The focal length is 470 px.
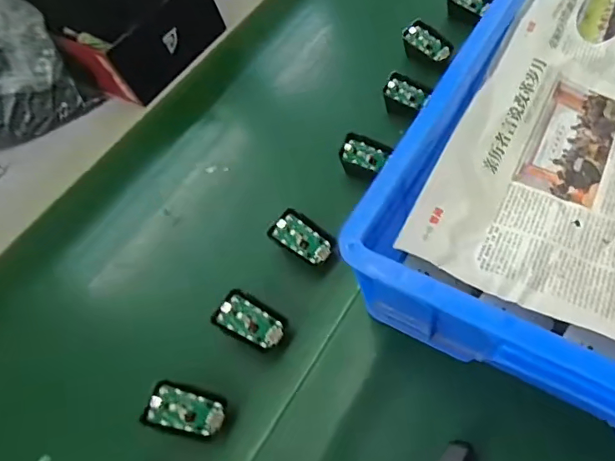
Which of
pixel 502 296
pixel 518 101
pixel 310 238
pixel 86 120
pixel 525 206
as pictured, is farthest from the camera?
pixel 86 120

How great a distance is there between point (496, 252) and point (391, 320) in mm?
122

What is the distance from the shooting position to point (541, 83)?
1.439ft

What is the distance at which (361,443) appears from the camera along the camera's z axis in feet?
1.34

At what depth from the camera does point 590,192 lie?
384 mm

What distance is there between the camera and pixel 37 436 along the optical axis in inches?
30.00

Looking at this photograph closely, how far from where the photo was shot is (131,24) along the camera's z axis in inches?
25.24

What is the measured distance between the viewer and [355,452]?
40.5 centimetres

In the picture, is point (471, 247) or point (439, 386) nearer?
point (471, 247)

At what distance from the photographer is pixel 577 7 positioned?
19.07 inches

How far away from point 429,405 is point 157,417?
240 mm

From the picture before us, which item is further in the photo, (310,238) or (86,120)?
(86,120)

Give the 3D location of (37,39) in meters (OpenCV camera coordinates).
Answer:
(-0.313, -0.229, 0.650)

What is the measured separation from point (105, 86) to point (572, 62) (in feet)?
1.86

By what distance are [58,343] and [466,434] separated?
2.132ft

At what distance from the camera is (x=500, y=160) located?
16.33 inches

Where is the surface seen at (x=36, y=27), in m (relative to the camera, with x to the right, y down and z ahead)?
(-0.312, -0.241, 0.645)

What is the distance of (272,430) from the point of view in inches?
17.63

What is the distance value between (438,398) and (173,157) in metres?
0.49

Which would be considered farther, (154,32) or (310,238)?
(154,32)

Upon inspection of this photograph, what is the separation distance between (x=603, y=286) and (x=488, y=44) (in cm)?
26.2

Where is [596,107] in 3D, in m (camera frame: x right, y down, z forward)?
(0.291, -0.125, 0.428)

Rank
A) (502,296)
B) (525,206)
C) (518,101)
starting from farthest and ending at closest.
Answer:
(518,101) → (525,206) → (502,296)
